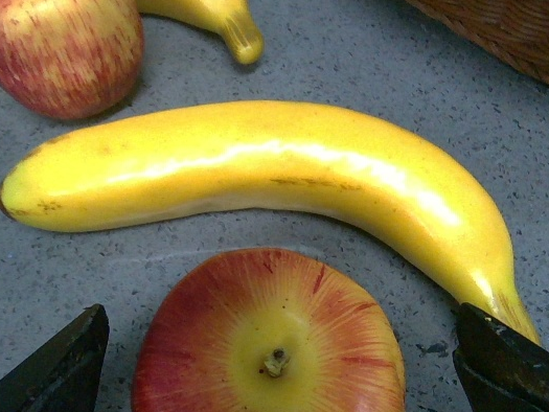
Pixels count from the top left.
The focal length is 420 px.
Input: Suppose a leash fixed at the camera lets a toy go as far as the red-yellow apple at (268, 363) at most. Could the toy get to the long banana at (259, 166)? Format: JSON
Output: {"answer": "no"}
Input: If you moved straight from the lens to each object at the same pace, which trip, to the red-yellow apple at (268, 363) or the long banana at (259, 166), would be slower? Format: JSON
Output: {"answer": "the long banana"}
